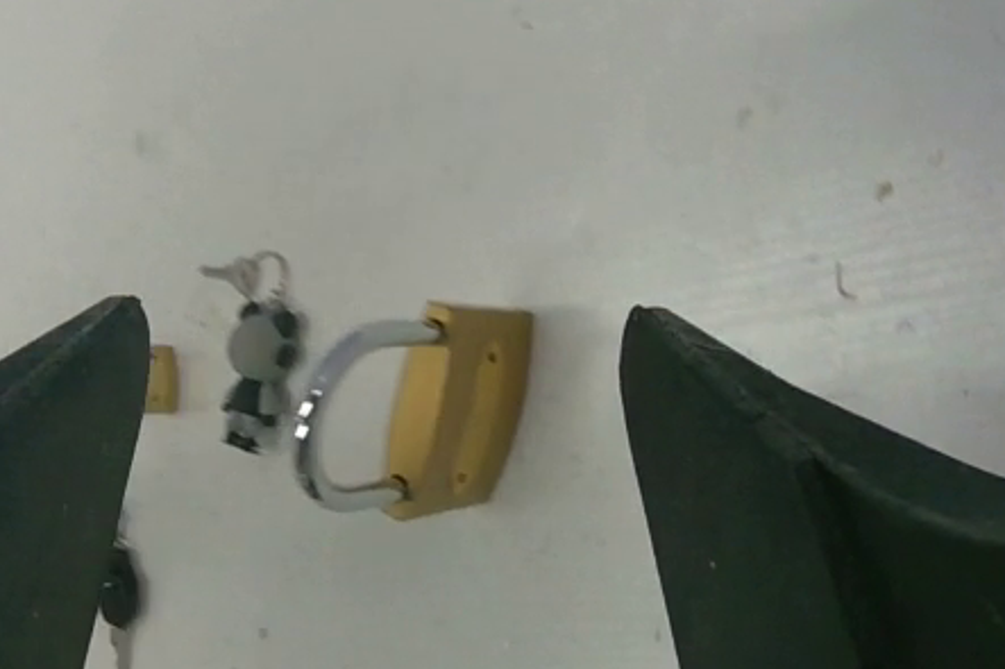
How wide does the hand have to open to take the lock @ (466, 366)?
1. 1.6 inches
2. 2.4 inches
2

